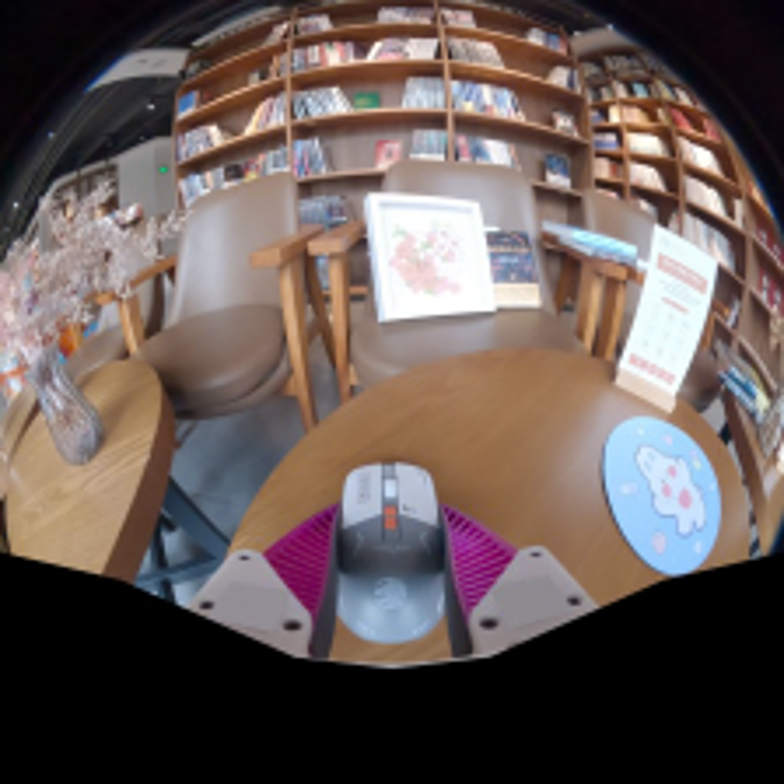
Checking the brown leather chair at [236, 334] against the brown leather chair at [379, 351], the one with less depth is the brown leather chair at [379, 351].
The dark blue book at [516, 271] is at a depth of 70.9cm.
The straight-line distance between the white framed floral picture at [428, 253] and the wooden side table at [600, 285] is 40.1cm.
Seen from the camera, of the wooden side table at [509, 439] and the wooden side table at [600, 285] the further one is the wooden side table at [600, 285].
